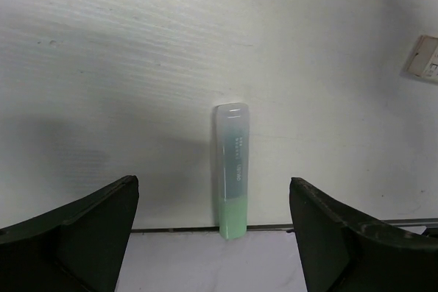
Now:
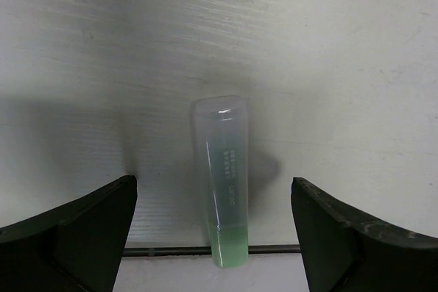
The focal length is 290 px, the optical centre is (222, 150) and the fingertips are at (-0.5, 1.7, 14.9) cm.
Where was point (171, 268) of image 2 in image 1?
[185, 244]
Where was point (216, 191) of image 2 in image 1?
[226, 169]
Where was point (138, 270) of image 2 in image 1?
[160, 246]
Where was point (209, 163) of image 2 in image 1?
[223, 148]
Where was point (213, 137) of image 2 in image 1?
[228, 129]
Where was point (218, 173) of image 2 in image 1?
[230, 155]
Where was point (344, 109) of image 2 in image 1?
[308, 113]
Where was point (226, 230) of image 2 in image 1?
[231, 202]
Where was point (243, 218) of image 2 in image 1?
[245, 192]
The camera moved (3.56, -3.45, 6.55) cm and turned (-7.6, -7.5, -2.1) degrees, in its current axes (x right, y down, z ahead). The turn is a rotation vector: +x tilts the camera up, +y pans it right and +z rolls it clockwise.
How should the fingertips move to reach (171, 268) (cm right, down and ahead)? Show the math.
Same point in image 1: (185, 244)
Lens distortion: small
Corrected for the turn = (185, 244) rotated by (7.6, 7.5, 2.1) degrees = (221, 202)
Parallax in y = 202 - 268 = -66 px
Pixels from centre = 202 - 150 = 52 px
Depth = (focal length * move down - pixels from centre * move ahead) / parallax = (290 * (-3.45) - 52 * 6.55) / (-66) = (-1000.5 - 340.6) / (-66) = -1341.1 / (-66) = 20.3 cm
Right of the camera = (x - centre x) * depth / focal length = (171 - 222) * 20.3 / 290 = -3.6 cm
Down from the camera = (y - centre y) * depth / focal length = (268 - 150) * 20.3 / 290 = 8.3 cm
Offset = (right, down, depth) - fingertips = (-3.6, 8.3, 20.3) - (-0.5, 1.7, 14.9) = (-3.1, 6.6, 5.4) cm
Between the fingers? no
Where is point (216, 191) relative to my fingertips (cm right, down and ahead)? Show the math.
Same point in image 1: (226, 169)
Lens distortion: small
Corrected for the turn = (226, 169) rotated by (7.6, 7.5, 2.1) degrees = (264, 131)
Parallax in y = 131 - 191 = -60 px
Pixels from centre = 131 - 150 = -19 px
Depth = (focal length * move down - pixels from centre * move ahead) / parallax = (290 * (-3.45) - (-19) * 6.55) / (-60) = (-1000.5 - (-124.45)) / (-60) = -876.05 / (-60) = 14.6 cm
Right of the camera = (x - centre x) * depth / focal length = (216 - 222) * 14.6 / 290 = -0.3 cm
Down from the camera = (y - centre y) * depth / focal length = (191 - 150) * 14.6 / 290 = 2.1 cm
Offset = (right, down, depth) - fingertips = (-0.3, 2.1, 14.6) - (-0.5, 1.7, 14.9) = (0.2, 0.4, -0.3) cm
Between the fingers? yes
